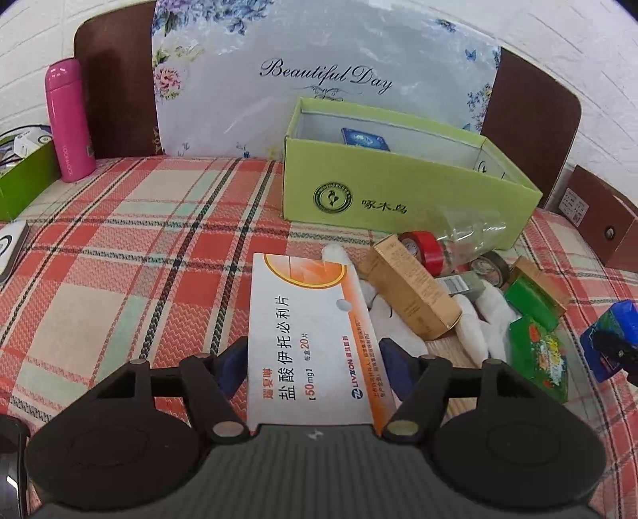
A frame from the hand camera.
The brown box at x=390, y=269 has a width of 1.4 in.
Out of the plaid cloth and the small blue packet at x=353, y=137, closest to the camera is the plaid cloth.
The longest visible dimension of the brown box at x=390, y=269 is 3.1 in.
